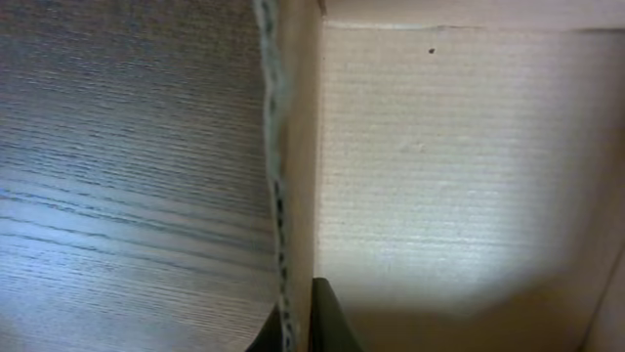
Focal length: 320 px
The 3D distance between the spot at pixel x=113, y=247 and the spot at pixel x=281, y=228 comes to 3.4 in.
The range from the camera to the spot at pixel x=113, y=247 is 6.1 in.
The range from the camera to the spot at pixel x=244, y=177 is 5.4 in.
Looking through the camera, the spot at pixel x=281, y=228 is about 5.7 in away.
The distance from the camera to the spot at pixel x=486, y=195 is 5.1 in.
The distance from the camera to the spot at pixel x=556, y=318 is 5.9 in.
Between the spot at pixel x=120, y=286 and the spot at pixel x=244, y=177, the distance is 3.7 in.
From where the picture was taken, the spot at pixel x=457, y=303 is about 6.0 in away.
